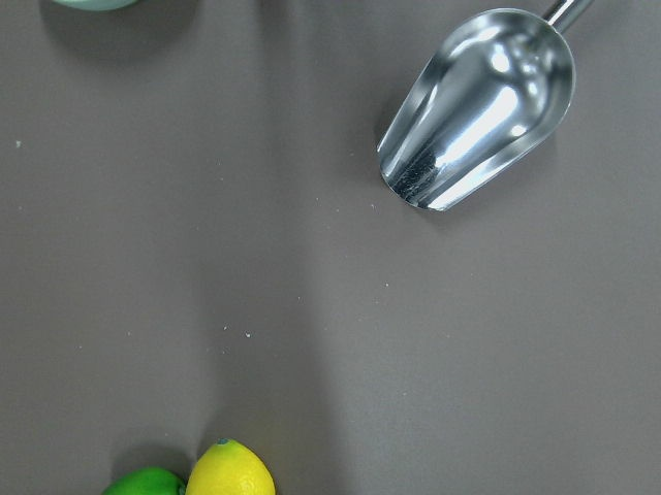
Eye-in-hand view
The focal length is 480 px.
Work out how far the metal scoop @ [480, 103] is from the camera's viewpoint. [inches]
13.5 inches
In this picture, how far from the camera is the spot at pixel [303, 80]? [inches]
14.8 inches
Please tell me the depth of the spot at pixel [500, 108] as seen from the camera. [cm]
34.3 centimetres
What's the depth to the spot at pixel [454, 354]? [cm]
37.3 centimetres
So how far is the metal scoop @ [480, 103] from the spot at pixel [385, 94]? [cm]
7.3 centimetres
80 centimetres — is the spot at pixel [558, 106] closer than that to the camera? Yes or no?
Yes
